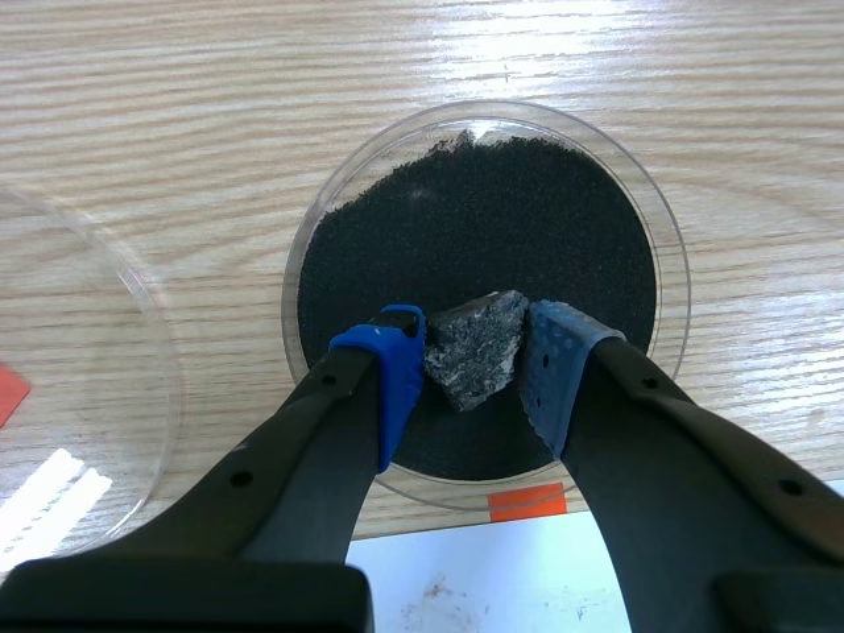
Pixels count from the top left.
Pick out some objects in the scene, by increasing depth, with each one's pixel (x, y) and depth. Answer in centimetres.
1. clear petri dish: [483, 121]; 11.7 cm
2. black powder: [452, 226]; 11.9 cm
3. clear petri dish: [92, 435]; 12.1 cm

